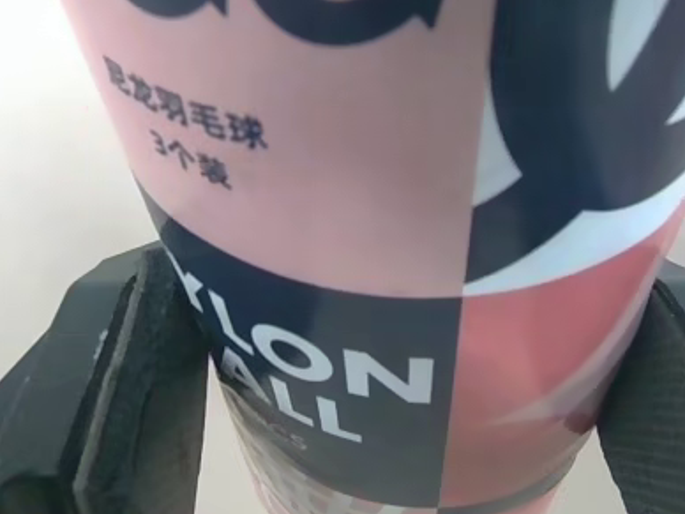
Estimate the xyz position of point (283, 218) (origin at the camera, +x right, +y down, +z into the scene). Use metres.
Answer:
(-0.005, -0.003, 0.056)

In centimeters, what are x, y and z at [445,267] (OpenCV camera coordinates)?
(0.8, 0.1, 5.5)

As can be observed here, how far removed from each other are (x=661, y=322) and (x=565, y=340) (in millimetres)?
16

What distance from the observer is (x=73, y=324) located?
0.067m

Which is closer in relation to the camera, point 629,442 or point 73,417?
point 73,417

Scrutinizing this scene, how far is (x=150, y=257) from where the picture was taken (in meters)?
0.076

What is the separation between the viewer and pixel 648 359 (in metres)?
0.075

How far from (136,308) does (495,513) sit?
1.89 inches

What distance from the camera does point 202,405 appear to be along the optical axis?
0.272 ft

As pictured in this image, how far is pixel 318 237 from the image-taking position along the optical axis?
0.056 metres

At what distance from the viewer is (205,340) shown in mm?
79

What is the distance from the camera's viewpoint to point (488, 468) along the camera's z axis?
0.247ft

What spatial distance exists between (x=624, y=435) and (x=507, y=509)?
16 mm

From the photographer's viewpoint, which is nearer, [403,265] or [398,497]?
[403,265]

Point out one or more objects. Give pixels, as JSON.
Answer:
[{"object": "tube", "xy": [332, 120]}]

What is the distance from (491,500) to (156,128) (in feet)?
0.183

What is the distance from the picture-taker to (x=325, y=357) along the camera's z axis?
0.064 meters
